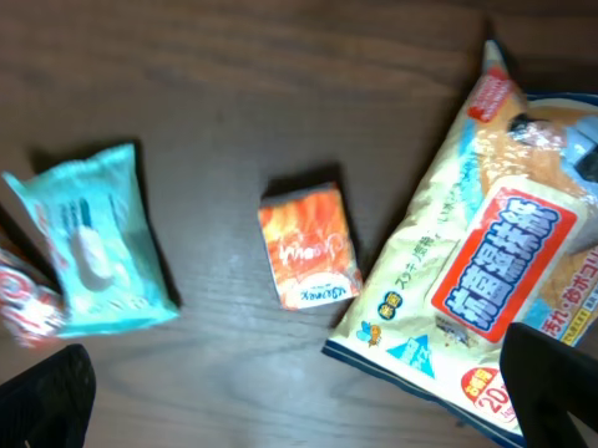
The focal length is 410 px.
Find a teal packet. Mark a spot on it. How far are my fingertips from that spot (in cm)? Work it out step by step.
Where the fingertips would meet: at (283, 370), depth: about 9.5 cm
Teal packet: at (81, 199), depth: about 25.2 cm
Ahead = object depth - fingertip depth = 25.2 - 9.5 = 15.7 cm
Right of the fingertips: about -12.7 cm
Down from the fingertips: about -4.9 cm
Straight-line distance = sqrt(ahead^2 + right^2 + down^2) = sqrt(15.7^2 + (-12.7)^2 + (-4.9)^2) = 20.8 cm
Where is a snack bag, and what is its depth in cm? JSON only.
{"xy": [550, 198], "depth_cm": 21.8}
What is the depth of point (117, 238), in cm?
25.7
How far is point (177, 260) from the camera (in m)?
0.29
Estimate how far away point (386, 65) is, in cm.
24.5
